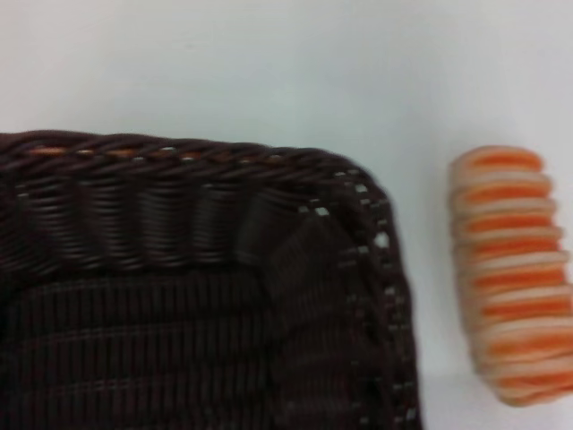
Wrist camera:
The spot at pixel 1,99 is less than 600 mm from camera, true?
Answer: Yes.
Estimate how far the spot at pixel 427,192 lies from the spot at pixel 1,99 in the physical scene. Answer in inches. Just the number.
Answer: 11.4
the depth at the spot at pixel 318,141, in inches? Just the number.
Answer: 14.9
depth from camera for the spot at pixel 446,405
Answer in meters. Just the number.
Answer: 0.354
